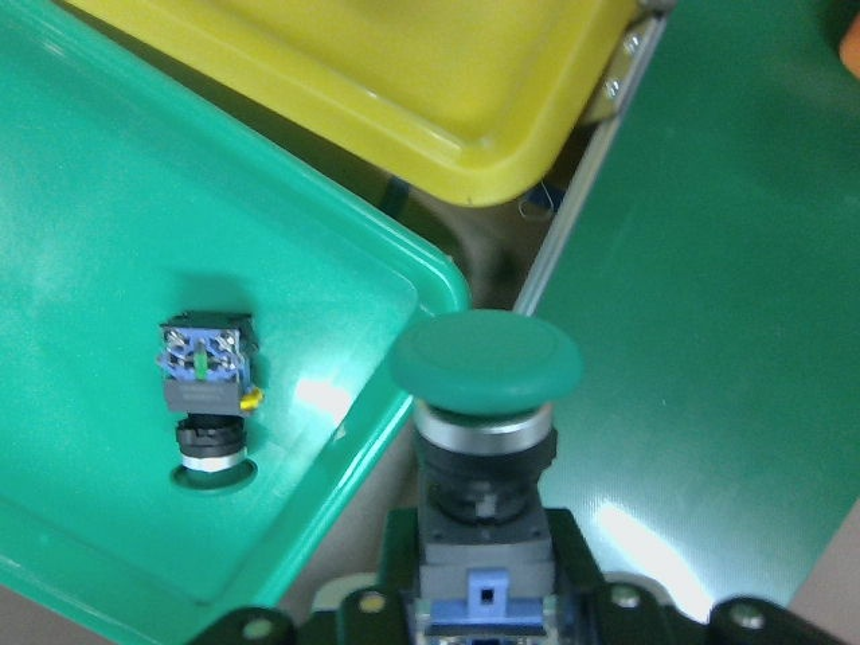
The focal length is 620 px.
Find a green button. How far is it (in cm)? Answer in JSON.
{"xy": [479, 362], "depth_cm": 13.0}
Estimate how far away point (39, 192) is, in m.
0.27
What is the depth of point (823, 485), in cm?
24.0
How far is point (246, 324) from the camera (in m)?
0.28
